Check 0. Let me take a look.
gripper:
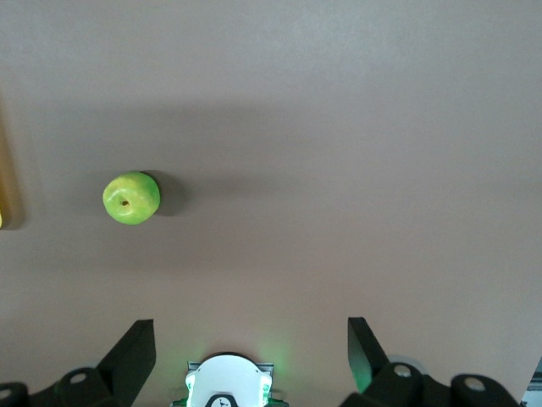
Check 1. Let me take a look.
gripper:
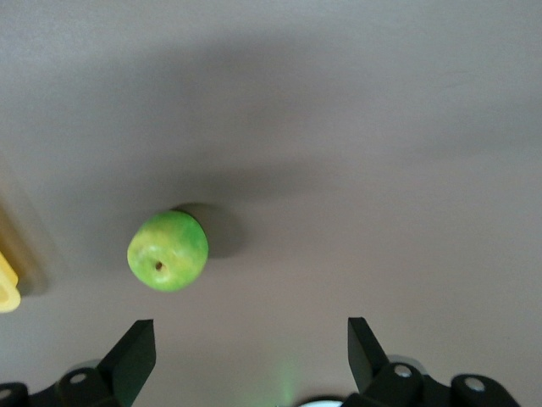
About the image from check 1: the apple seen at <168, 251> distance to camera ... 33 centimetres.
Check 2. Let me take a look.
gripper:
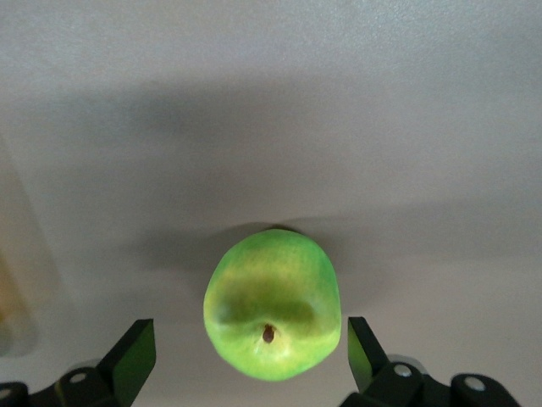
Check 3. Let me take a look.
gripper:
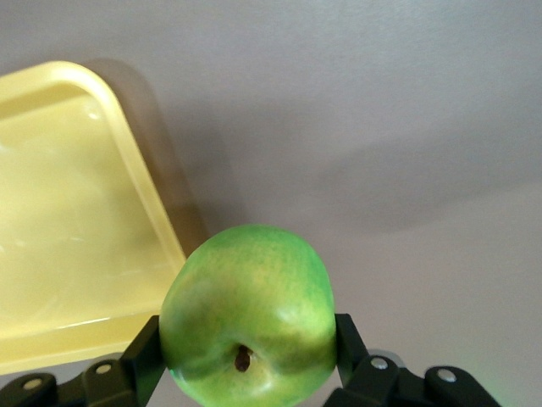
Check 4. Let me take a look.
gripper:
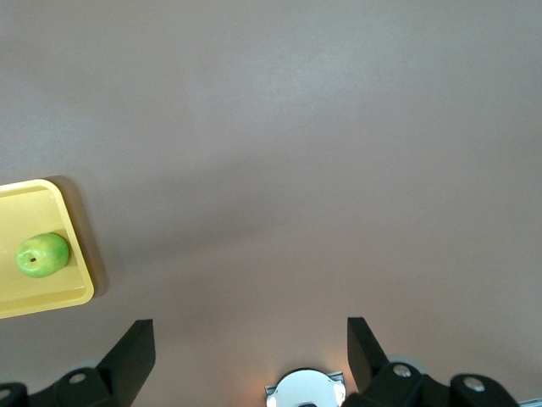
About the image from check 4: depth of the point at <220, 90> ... 60 centimetres.
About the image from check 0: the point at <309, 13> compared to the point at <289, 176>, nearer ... The point at <309, 13>.
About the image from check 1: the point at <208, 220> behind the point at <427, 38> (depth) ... 11 centimetres.
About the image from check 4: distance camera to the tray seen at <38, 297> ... 69 centimetres.
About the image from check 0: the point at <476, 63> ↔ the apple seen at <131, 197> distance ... 55 centimetres.
